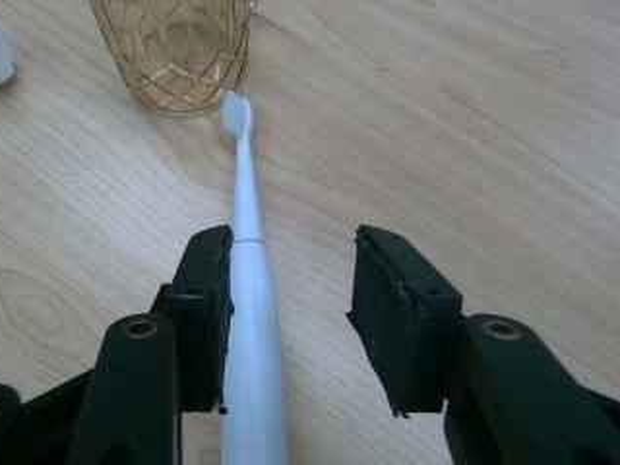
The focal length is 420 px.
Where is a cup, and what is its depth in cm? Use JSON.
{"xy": [177, 39], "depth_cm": 18.4}
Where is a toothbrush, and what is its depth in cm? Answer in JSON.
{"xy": [252, 440], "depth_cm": 15.9}
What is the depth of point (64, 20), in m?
0.256
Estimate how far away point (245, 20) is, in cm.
20.4
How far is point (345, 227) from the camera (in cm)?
20.5
